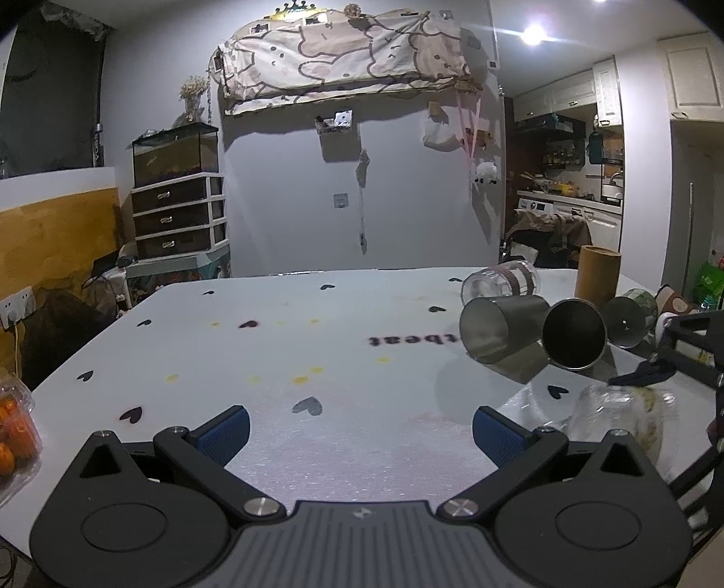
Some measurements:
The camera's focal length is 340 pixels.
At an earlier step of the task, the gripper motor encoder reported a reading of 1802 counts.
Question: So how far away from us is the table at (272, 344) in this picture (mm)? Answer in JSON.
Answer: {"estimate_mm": 428}

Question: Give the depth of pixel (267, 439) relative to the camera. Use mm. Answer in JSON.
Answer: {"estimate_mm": 266}

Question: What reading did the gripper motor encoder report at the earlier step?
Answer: The gripper motor encoder reported a reading of 1802 counts.

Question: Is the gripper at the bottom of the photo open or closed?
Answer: The gripper is open, with its two fingers held well apart.

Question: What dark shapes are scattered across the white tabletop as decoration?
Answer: Small dark heart shapes are scattered across the white tabletop.

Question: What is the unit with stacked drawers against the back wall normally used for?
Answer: It is normally used for storing household items.

